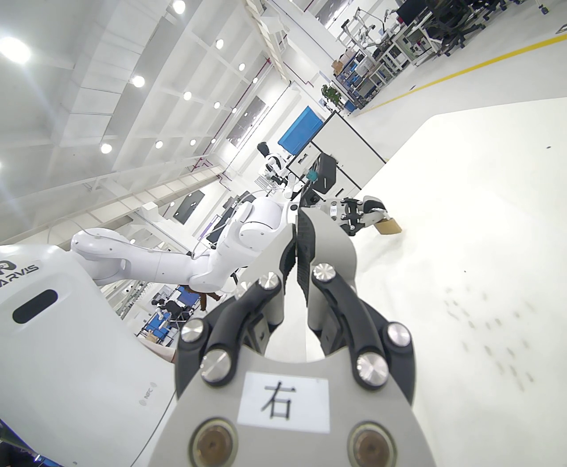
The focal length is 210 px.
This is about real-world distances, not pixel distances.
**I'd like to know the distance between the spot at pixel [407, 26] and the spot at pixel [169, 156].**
5.861 meters

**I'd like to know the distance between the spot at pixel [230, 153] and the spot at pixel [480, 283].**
6.618 meters

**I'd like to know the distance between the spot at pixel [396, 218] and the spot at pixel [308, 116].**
2.022 meters

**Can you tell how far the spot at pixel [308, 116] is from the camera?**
2.154 meters

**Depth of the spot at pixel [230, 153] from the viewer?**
6.246 meters

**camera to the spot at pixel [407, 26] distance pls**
3.730 meters

